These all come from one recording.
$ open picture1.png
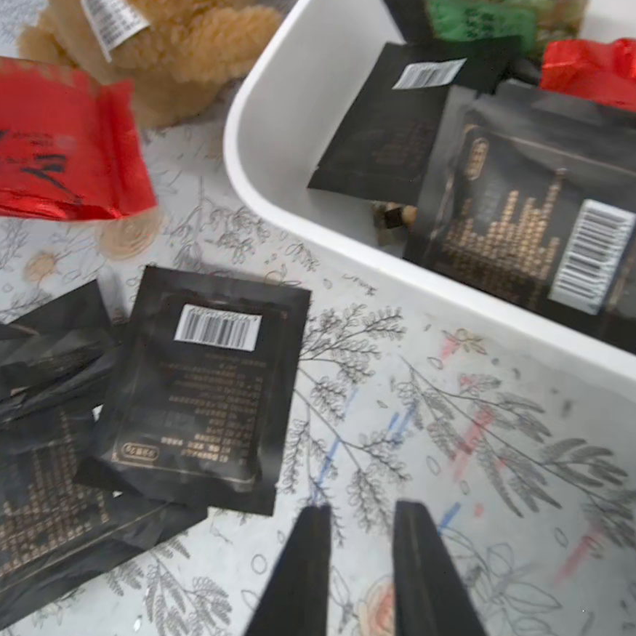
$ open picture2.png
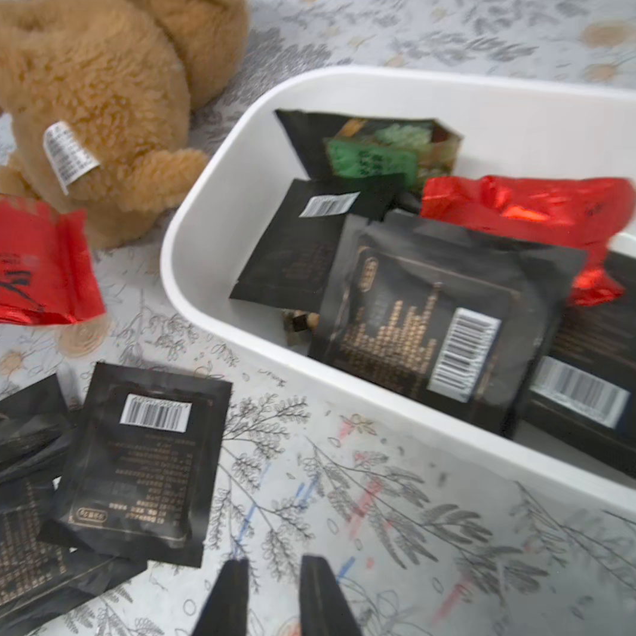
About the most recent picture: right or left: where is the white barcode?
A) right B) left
A
